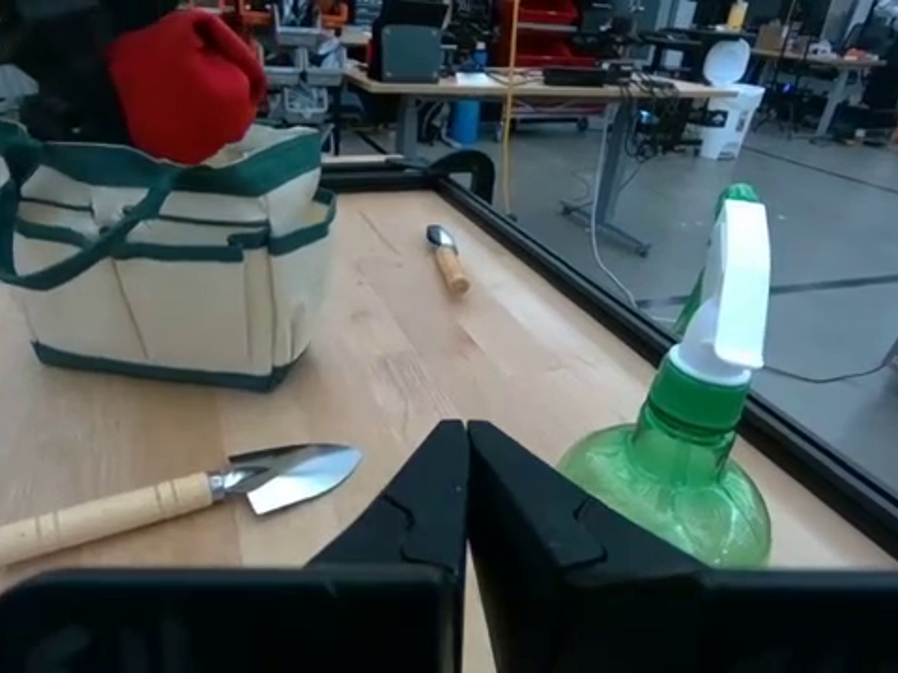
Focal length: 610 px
required lateral move for the wooden-handled trowel @ (x=279, y=477) ... left
distance from camera to the wooden tool handle @ (x=55, y=531) ... 0.26 meters
the green spray bottle @ (x=653, y=466) sideways correction ... 0.08 meters right
estimated depth of the wooden-handled trowel @ (x=279, y=477) ... 0.31 meters
